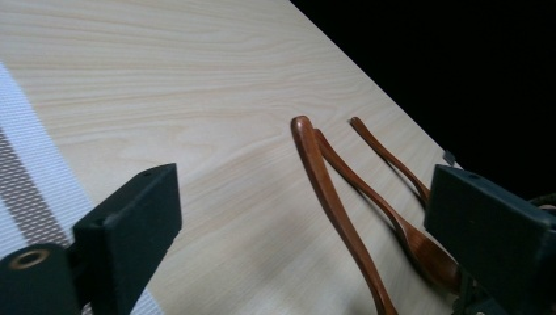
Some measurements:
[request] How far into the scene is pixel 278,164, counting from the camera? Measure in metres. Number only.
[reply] 0.217
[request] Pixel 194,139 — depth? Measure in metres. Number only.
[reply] 0.187
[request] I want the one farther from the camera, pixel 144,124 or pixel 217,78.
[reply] pixel 217,78
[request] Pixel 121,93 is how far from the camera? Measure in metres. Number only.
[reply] 0.178
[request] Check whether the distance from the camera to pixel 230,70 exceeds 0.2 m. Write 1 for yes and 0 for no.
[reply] 1
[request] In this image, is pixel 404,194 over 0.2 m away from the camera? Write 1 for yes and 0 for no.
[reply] 1
